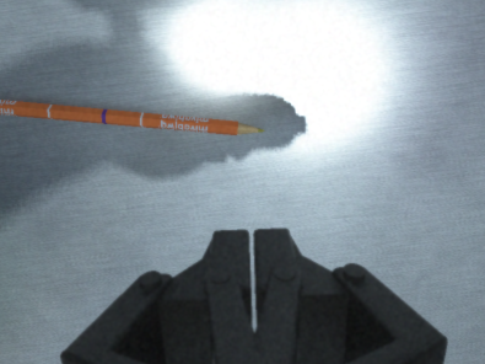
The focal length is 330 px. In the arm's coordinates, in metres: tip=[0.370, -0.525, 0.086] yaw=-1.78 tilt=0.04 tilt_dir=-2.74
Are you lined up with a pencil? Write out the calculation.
Pencil: at (106, 116)
Going straight down, the gripper lands at: (245, 156)
Error right in the picture ≈ -0.068 m
Error up in the picture ≈ 0.026 m
Picture right, in the arm's axes = (cos(yaw), sin(yaw)) = (cos(-1.78), sin(-1.78)) = (-0.208, -0.978)
Picture up, in the arm's axes = (-sin(yaw), cos(yaw)) = (0.978, -0.208)
Move = error right * picture right + error up * picture up = -0.068 * (-0.208, -0.978) + 0.026 * (0.978, -0.208) = (0.040, 0.061) m
Target = tip + move = (0.370, -0.525) + (0.040, 0.061) = (0.410, -0.464) m
Distance to move = sqrt(0.040^2 + 0.061^2) = 0.073 m
Lined up (within 0.02 m)? 0.073 >= 0.02, so no
